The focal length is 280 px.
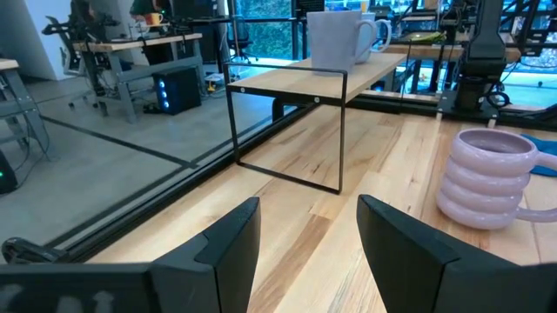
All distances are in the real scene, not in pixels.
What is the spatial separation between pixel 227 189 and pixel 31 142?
3.288 m

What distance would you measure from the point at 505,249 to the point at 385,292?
330 mm

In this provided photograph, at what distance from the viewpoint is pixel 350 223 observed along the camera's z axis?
37.1cm

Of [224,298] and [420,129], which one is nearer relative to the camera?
[224,298]

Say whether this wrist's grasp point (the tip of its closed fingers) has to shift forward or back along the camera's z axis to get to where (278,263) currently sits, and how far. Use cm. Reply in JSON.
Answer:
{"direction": "forward", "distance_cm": 20.8}

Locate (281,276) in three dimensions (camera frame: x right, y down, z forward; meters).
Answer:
(0.000, 0.125, 0.301)

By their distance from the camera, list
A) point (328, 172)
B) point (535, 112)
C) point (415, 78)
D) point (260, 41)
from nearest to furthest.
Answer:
1. point (328, 172)
2. point (535, 112)
3. point (415, 78)
4. point (260, 41)

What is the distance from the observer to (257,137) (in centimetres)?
59.5

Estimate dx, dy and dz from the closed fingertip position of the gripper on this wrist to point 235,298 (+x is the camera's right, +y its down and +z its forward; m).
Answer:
(-0.022, 0.017, -0.037)

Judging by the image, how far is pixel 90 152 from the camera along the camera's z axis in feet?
8.575

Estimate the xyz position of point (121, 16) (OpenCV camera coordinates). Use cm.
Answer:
(-184.0, -165.3, 321.2)

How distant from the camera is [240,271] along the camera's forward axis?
76 millimetres

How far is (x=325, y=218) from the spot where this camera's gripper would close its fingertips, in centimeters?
28.2

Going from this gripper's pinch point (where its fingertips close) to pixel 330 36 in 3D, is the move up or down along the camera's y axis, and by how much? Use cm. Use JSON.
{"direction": "up", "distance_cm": 21.2}

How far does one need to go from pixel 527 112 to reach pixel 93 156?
2959mm

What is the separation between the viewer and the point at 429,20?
92.75 inches

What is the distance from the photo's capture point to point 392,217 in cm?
8.3

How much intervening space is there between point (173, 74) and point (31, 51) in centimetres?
268.7

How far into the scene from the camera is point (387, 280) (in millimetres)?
82

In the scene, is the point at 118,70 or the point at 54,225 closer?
the point at 54,225

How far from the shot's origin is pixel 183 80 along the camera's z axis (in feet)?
11.001

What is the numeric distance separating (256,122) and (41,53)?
354.3 cm

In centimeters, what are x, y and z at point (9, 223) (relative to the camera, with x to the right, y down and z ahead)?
(-170.6, 39.7, 175.3)

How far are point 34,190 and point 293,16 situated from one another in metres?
3.919

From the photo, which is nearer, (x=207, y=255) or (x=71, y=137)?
(x=207, y=255)

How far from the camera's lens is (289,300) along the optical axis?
0.276 metres

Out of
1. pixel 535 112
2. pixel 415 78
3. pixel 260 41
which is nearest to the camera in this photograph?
pixel 535 112
